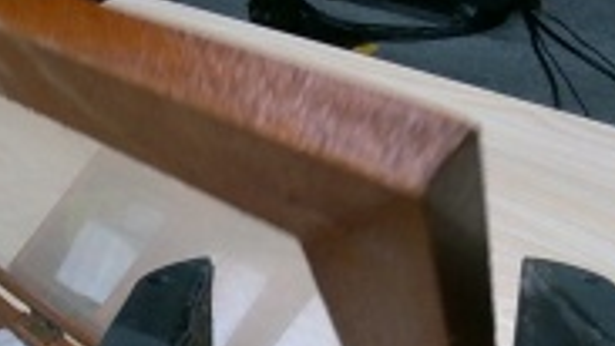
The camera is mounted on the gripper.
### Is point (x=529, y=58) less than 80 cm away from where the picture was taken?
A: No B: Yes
A

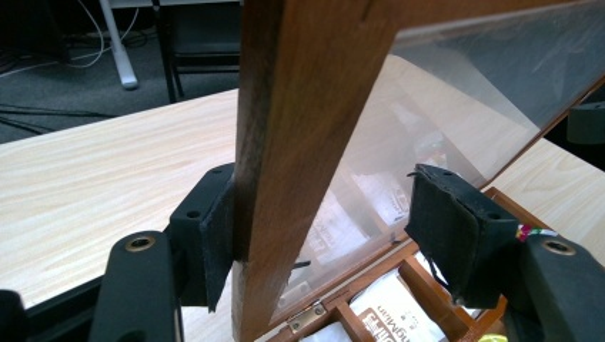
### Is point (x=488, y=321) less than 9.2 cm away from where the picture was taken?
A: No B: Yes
A

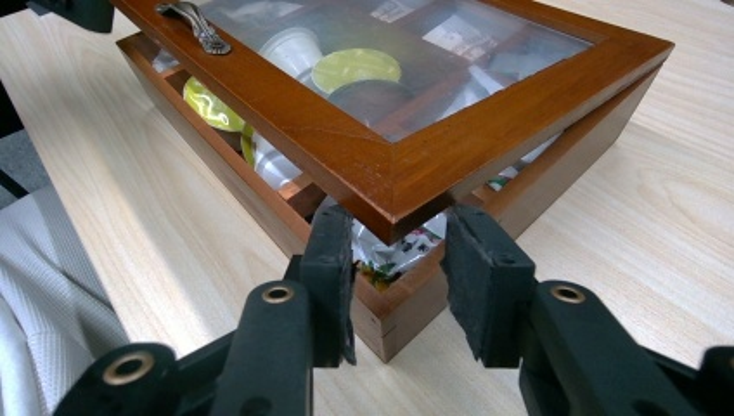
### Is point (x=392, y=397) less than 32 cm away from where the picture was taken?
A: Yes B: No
A

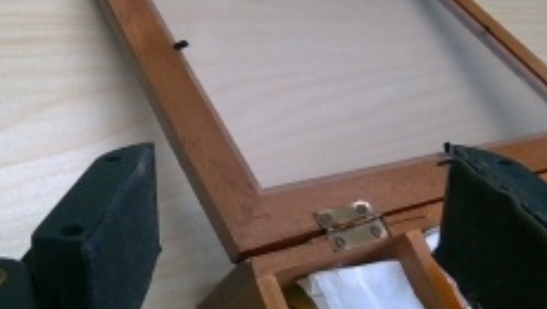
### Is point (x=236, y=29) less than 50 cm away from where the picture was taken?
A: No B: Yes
B

